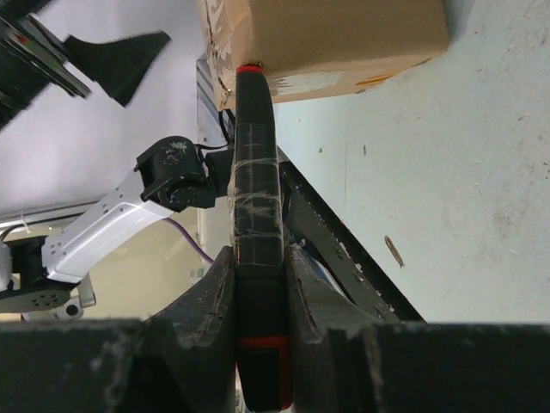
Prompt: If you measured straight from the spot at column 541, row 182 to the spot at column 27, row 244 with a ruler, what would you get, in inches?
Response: About 22.7 inches apart.

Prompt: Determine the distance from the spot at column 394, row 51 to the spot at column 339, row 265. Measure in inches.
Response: It's about 8.9 inches.

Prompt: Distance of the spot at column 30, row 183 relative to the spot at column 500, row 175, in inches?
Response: Best guess: 31.1 inches.

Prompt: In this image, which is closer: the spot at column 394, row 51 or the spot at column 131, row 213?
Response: I'd say the spot at column 394, row 51.

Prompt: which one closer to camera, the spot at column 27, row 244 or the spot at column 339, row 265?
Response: Should be the spot at column 339, row 265.

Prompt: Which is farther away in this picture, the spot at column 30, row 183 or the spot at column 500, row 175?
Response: Probably the spot at column 30, row 183.

